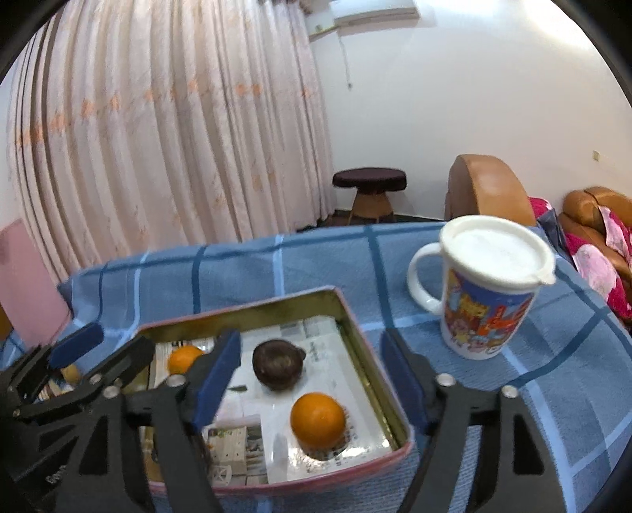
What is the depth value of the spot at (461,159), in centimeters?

102.4 cm.

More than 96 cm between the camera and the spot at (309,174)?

Yes.

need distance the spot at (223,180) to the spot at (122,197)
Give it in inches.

24.8 in.

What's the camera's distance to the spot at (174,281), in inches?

10.8 in.

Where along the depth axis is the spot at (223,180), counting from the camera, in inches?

52.4 in.

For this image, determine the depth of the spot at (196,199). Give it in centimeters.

124.7 cm.

